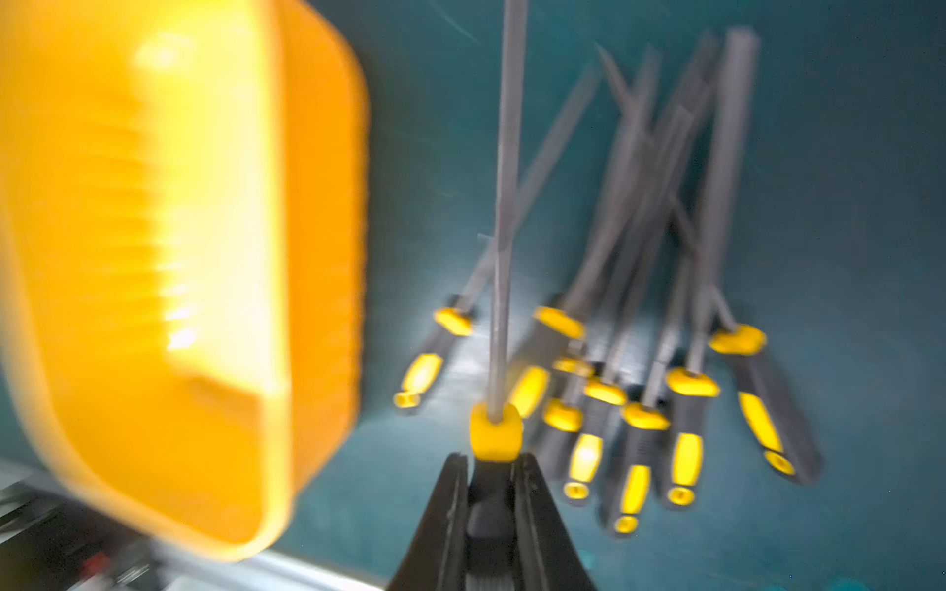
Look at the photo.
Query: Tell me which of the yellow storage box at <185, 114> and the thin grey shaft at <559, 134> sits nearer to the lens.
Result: the thin grey shaft
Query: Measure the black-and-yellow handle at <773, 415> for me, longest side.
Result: 6.8 cm
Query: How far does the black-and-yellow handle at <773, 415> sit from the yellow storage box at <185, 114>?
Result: 33.2 cm
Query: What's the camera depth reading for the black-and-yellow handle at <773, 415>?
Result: 13.3 cm
